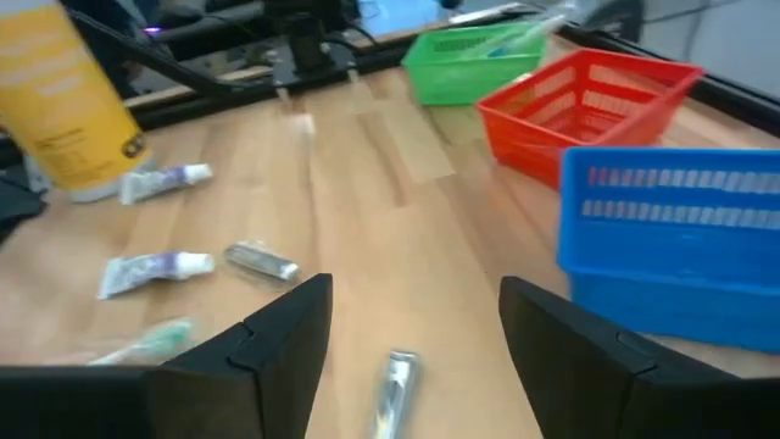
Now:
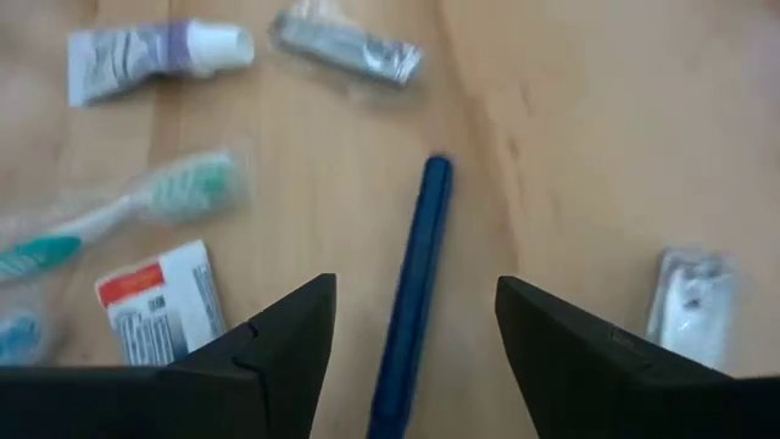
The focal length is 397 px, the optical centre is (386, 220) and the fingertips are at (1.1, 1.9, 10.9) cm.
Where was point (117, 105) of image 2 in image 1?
[128, 297]
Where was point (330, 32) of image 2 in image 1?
[256, 254]
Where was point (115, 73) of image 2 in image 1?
[129, 279]
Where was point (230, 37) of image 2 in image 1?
[201, 258]
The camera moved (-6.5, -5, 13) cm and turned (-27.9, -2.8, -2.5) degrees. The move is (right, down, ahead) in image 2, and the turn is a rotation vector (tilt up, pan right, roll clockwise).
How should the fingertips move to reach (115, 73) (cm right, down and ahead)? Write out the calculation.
Same point in image 1: (129, 279)
Lens distortion: small, but the parallax is too slight for a reliable depth
Depth ≈ 17.4 cm
Right of the camera ≈ -12.1 cm
Down from the camera ≈ -6.5 cm
Offset = (right, down, depth) - fingertips = (-12.1, -6.5, 17.4) - (1.1, 1.9, 10.9) = (-13.2, -8.4, 6.5) cm
If I closed now, would that point be between the fingertips? no
